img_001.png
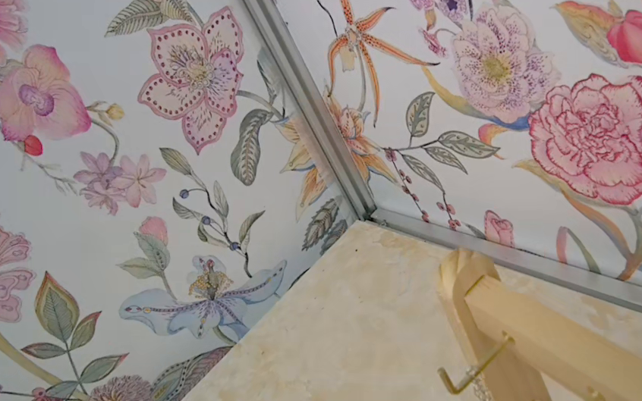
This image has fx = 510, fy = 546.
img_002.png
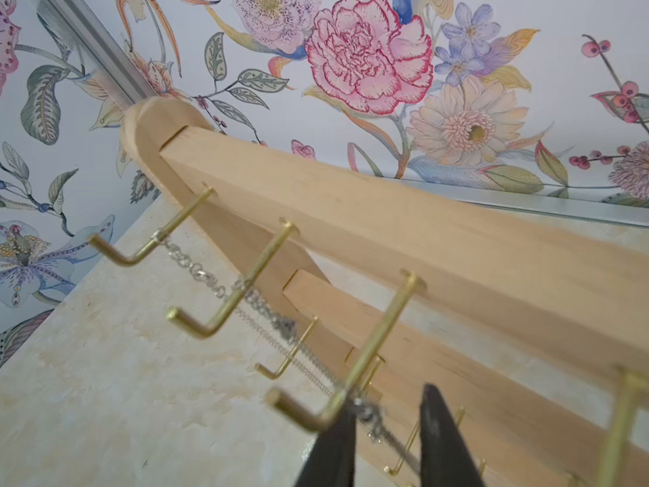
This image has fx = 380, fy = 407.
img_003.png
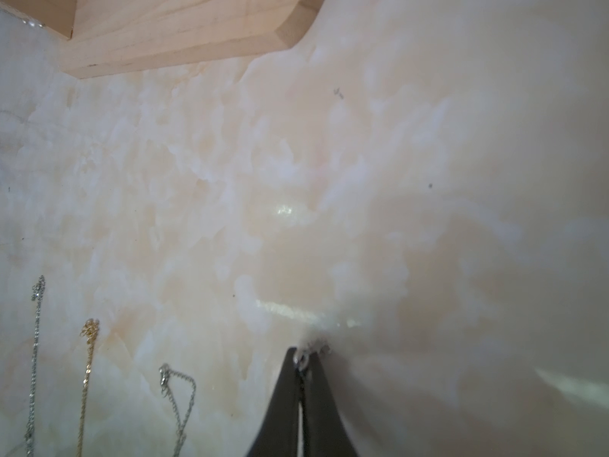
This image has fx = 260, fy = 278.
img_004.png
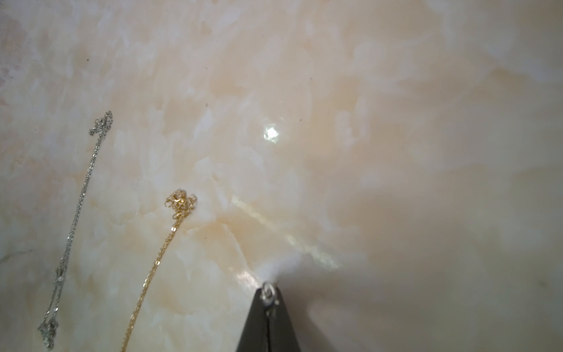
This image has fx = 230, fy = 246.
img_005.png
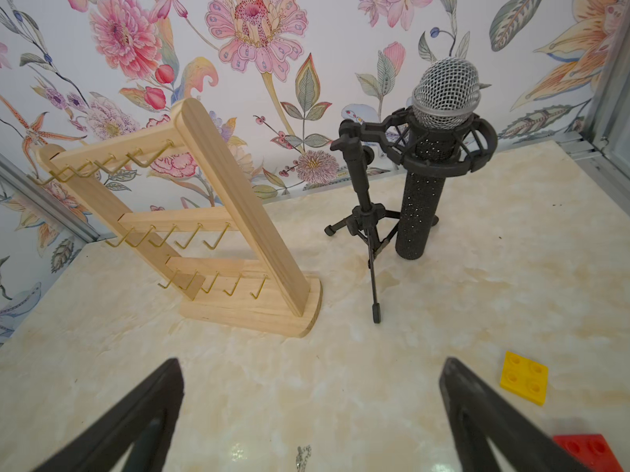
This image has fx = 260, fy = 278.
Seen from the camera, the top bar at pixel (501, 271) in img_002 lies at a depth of 7.1 centimeters.
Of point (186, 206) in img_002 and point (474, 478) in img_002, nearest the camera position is point (474, 478) in img_002.
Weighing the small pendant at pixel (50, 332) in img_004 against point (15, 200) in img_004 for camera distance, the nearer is the small pendant at pixel (50, 332) in img_004.
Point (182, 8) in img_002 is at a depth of 47.0 centimeters.
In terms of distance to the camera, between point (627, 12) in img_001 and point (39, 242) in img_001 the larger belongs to point (39, 242) in img_001.
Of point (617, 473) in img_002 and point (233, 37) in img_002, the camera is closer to point (617, 473) in img_002.
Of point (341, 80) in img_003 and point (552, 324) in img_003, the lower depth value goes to point (552, 324) in img_003.
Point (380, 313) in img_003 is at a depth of 8.9 centimeters.
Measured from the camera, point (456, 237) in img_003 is 7.9 centimeters away.
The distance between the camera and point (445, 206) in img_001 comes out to 69.0 centimeters.
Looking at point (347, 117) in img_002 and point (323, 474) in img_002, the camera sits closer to point (323, 474) in img_002.
